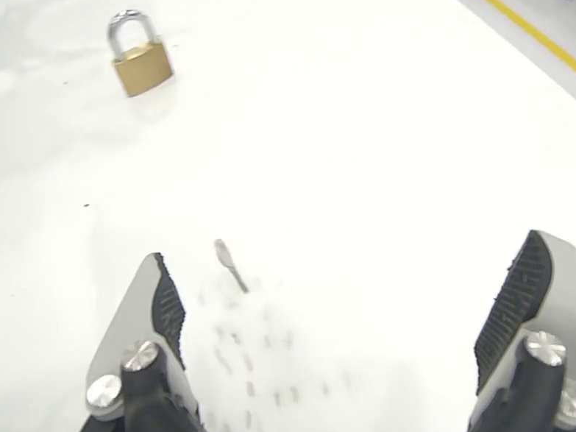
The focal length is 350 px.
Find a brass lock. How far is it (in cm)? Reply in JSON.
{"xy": [143, 65], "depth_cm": 29.3}
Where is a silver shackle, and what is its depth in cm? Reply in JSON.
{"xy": [114, 36], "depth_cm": 29.6}
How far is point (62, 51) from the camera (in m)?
0.331
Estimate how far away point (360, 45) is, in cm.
35.8
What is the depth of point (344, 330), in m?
0.210
